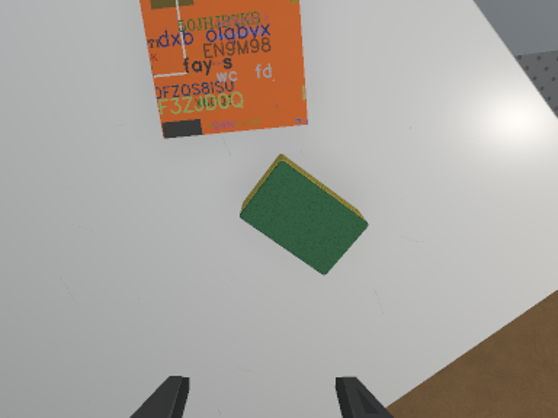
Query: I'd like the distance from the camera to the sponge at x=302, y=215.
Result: Looks like 343 mm.
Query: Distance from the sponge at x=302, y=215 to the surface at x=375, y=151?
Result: My estimate is 98 mm.
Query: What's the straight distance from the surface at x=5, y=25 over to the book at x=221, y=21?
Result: 197 mm or so.
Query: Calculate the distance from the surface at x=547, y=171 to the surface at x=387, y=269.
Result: That's roughly 181 mm.
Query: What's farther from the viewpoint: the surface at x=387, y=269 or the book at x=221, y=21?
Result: The surface at x=387, y=269.
